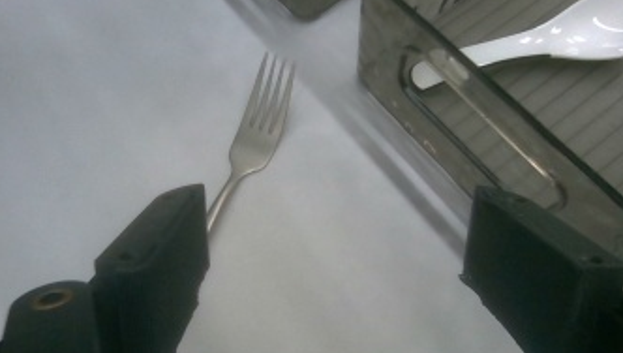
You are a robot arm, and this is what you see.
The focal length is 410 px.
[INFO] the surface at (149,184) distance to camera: 21.7 centimeters
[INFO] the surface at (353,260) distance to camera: 19.6 centimeters
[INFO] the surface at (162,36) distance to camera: 25.3 centimeters
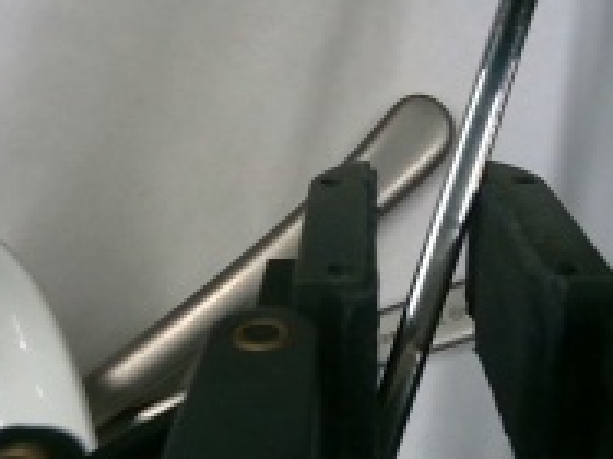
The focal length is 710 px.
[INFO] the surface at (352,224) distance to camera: 8.9 centimeters
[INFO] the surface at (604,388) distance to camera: 7.3 centimeters
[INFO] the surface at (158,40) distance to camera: 18.9 centimeters
